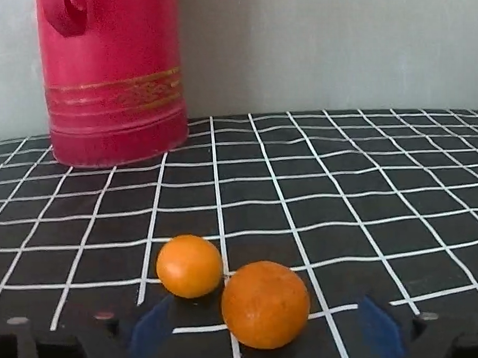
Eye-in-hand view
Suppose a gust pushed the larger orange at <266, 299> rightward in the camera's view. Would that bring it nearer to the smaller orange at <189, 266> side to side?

no

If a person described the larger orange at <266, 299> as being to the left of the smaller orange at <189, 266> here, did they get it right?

no

